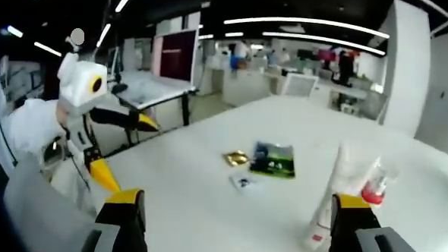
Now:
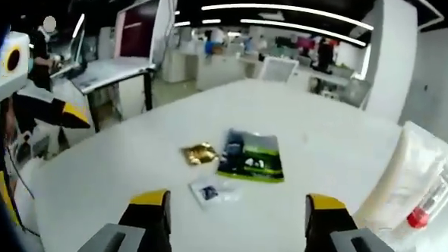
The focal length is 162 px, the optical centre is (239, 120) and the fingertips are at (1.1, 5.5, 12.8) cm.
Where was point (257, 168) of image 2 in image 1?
[277, 169]
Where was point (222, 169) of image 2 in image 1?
[253, 169]
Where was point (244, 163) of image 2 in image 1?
[268, 165]
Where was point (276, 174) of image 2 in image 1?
[290, 173]
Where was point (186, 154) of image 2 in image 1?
[226, 158]
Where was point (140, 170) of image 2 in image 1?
[193, 168]
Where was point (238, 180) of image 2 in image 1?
[263, 176]
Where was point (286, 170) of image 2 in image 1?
[298, 171]
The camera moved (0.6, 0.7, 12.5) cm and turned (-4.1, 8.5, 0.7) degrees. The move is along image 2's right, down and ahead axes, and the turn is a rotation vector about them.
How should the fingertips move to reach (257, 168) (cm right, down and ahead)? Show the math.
Same point in image 1: (277, 169)
Lens distortion: too large to triangulate
Estimated depth ≈ 28.2 cm
Right of the camera ≈ 3.4 cm
Down from the camera ≈ 8.8 cm
Offset = (right, down, depth) - fingertips = (3.4, 8.8, 28.2) - (1.1, 5.5, 12.8) = (2.3, 3.3, 15.4) cm
If I closed now, would that point be between the fingertips? no
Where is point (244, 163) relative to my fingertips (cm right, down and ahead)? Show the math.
Same point in image 1: (268, 165)
Lens distortion: too large to triangulate
Estimated depth ≈ 29.2 cm
Right of the camera ≈ 1.1 cm
Down from the camera ≈ 8.0 cm
Offset = (right, down, depth) - fingertips = (1.1, 8.0, 29.2) - (1.1, 5.5, 12.8) = (0.0, 2.5, 16.4) cm
If I closed now, would that point be between the fingertips? no
